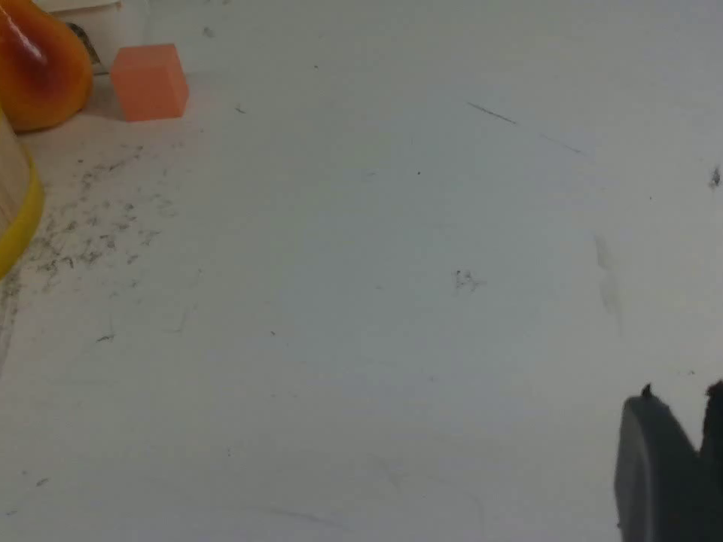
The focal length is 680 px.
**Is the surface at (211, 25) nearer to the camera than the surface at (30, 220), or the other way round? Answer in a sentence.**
Checking the surface at (30, 220) against the surface at (211, 25), the one with less depth is the surface at (30, 220).

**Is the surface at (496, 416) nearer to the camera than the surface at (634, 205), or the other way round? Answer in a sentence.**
Checking the surface at (634, 205) against the surface at (496, 416), the one with less depth is the surface at (496, 416).

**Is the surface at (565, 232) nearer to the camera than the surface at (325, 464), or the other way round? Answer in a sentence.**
Checking the surface at (325, 464) against the surface at (565, 232), the one with less depth is the surface at (325, 464).

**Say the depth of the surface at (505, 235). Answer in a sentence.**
The range from the camera to the surface at (505, 235) is 33.9cm.

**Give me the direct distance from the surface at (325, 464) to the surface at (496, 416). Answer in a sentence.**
In the real scene, the surface at (325, 464) and the surface at (496, 416) are separated by 6.8cm, point to point.

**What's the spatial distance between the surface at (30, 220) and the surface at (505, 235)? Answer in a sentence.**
The distance from the surface at (30, 220) to the surface at (505, 235) is 25.3cm.

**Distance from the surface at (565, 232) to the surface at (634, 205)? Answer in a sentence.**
A straight line from the surface at (634, 205) to the surface at (565, 232) would be 4.2cm long.

